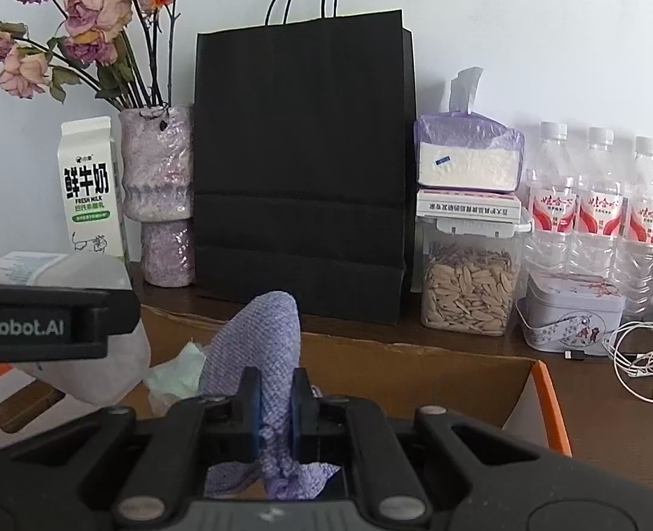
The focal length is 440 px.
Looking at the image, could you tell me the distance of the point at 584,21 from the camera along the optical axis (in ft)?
1.348

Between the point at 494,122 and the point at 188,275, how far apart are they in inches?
16.45

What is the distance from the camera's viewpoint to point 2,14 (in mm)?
659

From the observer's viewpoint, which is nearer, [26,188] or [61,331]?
[61,331]

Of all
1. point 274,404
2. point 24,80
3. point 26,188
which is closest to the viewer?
point 274,404

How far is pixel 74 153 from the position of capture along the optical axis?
47.5 cm

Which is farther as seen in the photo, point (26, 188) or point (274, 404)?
point (26, 188)

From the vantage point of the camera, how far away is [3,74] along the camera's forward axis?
400 mm

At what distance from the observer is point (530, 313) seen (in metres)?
0.423

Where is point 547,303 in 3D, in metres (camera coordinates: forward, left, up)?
(0.400, -0.220, -0.036)

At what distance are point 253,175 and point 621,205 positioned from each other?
0.430 meters

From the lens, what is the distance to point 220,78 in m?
0.468

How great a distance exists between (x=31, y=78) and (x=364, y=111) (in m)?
0.404

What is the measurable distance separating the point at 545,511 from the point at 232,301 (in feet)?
1.648

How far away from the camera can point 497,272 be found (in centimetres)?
42.2

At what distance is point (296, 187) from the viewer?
0.472 m

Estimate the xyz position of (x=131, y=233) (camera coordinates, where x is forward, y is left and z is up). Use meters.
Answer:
(0.612, 0.287, 0.048)

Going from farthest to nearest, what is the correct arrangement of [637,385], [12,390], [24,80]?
[24,80]
[637,385]
[12,390]

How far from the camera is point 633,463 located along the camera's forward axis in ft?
0.785

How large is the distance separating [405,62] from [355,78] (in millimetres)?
55

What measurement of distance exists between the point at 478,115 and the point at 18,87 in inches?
20.60

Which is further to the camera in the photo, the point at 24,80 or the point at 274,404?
the point at 24,80

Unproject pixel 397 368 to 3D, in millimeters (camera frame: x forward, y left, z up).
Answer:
(280, -47, -66)
